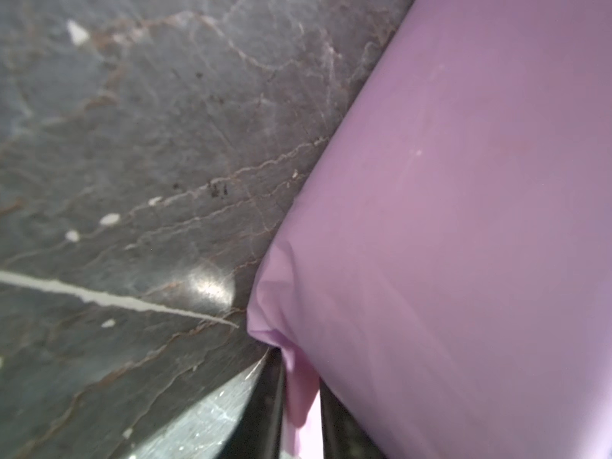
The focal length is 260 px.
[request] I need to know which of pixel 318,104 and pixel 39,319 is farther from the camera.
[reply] pixel 318,104
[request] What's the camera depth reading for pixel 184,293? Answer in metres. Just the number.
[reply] 0.074
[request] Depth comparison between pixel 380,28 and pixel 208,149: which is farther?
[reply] pixel 380,28
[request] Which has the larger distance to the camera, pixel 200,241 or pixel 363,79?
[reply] pixel 363,79
